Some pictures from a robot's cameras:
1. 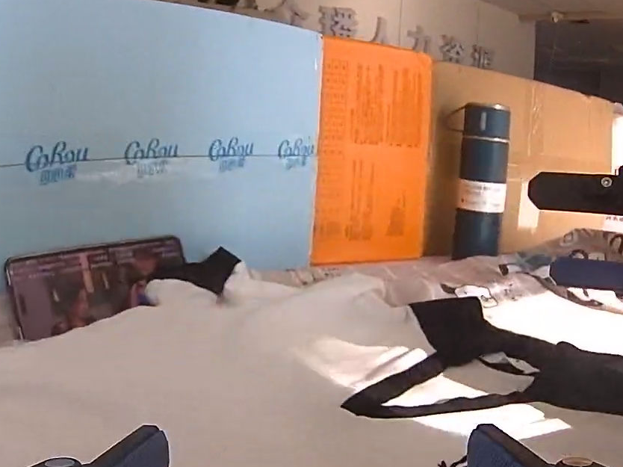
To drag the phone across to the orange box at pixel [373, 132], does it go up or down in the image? up
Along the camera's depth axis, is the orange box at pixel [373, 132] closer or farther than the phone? farther
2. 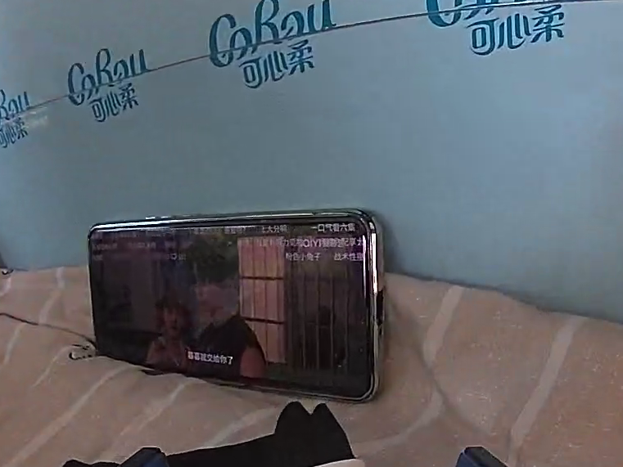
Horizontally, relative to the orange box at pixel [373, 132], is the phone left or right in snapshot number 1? left
